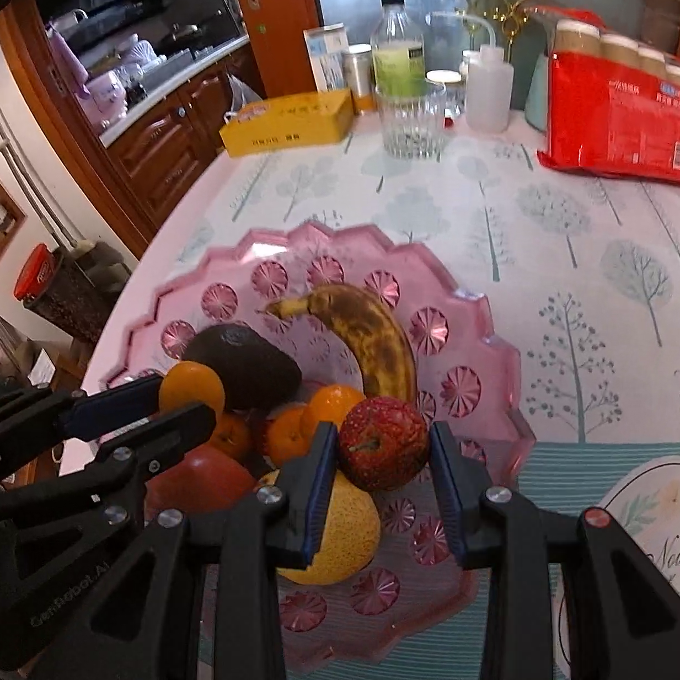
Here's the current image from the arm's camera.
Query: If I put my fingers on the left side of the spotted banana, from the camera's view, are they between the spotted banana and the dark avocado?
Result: Yes
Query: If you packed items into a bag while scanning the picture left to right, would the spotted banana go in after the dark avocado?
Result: Yes
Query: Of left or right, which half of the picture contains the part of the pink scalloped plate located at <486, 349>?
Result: Right
